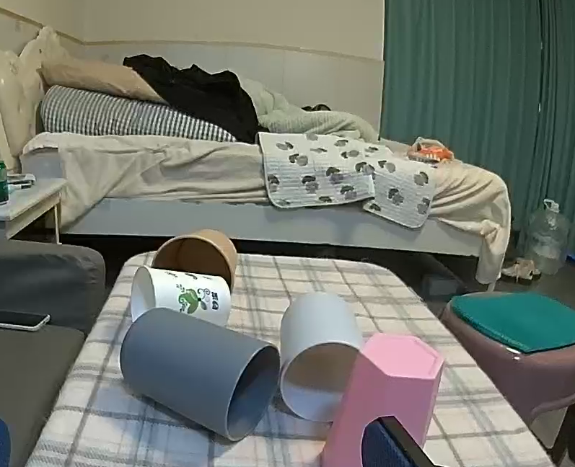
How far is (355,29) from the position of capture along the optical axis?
9.728 feet

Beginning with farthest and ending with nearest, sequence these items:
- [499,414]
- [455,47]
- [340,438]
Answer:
[455,47]
[499,414]
[340,438]

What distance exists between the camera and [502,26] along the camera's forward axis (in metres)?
3.132

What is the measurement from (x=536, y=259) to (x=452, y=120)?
1.226m

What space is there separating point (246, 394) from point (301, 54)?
116.07 inches

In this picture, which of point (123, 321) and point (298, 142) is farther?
point (298, 142)

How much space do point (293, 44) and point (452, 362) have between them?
2.864 m

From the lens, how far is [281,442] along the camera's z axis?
290 mm

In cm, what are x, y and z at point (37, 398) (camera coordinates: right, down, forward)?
(-36.5, 24.3, 54.9)

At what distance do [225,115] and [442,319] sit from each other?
50.65 inches

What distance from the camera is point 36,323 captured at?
744mm

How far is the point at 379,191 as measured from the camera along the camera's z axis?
1.650 metres

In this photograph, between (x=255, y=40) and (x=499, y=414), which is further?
(x=255, y=40)

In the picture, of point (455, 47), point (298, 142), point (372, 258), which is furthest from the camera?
point (455, 47)

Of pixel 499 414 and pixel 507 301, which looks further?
pixel 507 301

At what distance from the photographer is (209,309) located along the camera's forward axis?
405 mm

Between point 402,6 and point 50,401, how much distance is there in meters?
3.378

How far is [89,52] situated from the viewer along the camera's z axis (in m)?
2.628

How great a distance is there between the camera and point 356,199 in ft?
5.336

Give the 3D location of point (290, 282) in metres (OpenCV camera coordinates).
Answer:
(0.004, 0.064, 0.588)

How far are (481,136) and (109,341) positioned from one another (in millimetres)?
3562

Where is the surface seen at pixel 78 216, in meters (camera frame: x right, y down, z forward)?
(-0.741, -0.075, 1.476)

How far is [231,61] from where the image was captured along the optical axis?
2848 mm
